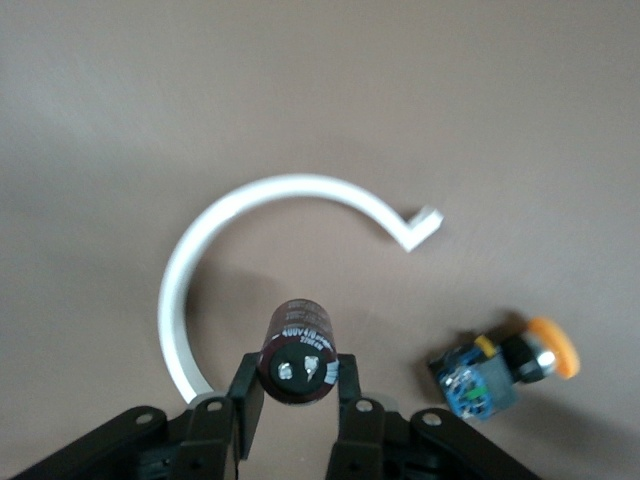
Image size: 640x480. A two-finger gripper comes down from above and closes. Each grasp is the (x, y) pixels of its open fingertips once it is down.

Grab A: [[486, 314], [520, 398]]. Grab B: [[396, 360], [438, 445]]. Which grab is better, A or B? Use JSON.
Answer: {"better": "A", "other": "misses"}

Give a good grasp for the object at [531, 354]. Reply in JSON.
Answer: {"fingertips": [[460, 304], [522, 414]]}

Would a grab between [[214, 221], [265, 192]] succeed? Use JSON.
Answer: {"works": false, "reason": "too_narrow"}

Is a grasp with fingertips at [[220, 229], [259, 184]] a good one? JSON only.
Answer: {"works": false, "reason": "too_narrow"}

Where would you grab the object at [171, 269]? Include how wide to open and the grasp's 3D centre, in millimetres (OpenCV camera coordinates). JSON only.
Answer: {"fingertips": [[221, 183], [258, 230]], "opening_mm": 35, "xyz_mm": [-49, -22, 229]}

